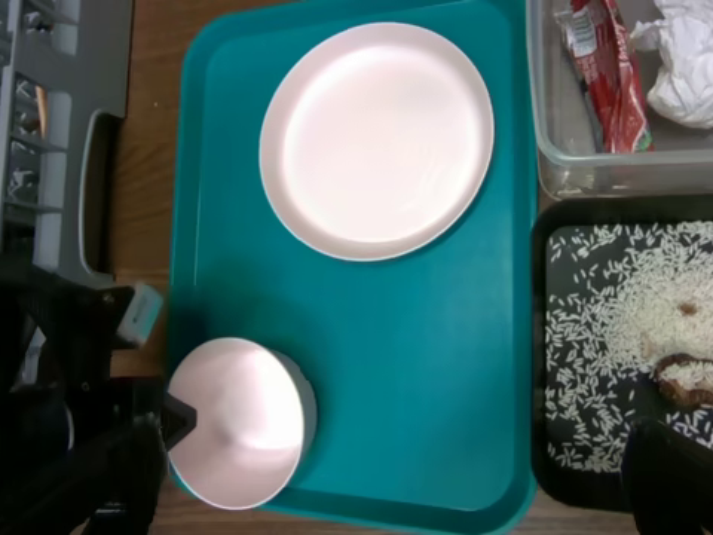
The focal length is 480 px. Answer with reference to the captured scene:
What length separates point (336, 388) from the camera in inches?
14.80

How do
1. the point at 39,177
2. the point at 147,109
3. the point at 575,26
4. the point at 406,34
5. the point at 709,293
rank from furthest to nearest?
1. the point at 147,109
2. the point at 39,177
3. the point at 406,34
4. the point at 575,26
5. the point at 709,293

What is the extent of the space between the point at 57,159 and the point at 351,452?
0.344m

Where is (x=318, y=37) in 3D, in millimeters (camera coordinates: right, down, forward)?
(-32, -196, 414)

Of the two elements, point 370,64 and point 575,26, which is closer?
point 575,26

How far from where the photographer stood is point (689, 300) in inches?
11.62

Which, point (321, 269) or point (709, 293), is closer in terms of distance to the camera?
point (709, 293)

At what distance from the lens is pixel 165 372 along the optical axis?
429 mm

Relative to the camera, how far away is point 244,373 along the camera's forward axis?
1.256ft

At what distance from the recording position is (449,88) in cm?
36.2

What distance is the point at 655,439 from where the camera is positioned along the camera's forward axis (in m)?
0.081

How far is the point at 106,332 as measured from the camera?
11.98 inches

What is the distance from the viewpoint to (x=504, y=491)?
32.5 centimetres

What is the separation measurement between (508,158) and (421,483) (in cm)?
24.5

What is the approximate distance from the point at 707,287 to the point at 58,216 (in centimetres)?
49.4

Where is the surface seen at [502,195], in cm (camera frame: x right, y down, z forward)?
(10.7, -5.3, 34.6)

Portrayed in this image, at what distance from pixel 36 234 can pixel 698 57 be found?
0.495m
